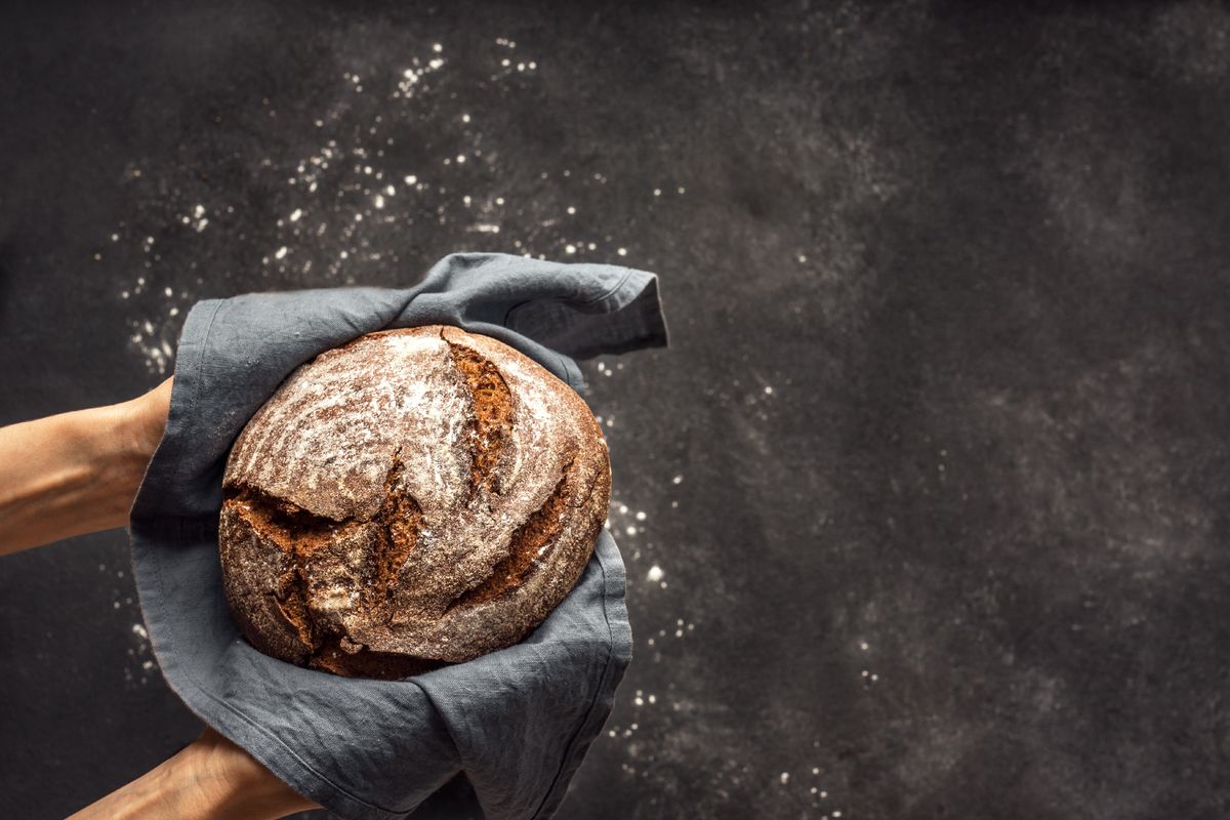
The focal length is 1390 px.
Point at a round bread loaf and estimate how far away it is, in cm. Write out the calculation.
Position in the image: (410, 505)
Edge pixels: (226, 586), (595, 420)
Apparent span = sqrt((595 - 226)^2 + (586 - 420)^2) = 405 px
True span ≈ 22.5 cm
Distance = focal length * true span / apparent span = 1390 * 22.5 / 405 = 77.2 cm
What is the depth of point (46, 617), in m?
1.028
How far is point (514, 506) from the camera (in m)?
0.768
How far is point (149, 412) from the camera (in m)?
0.840
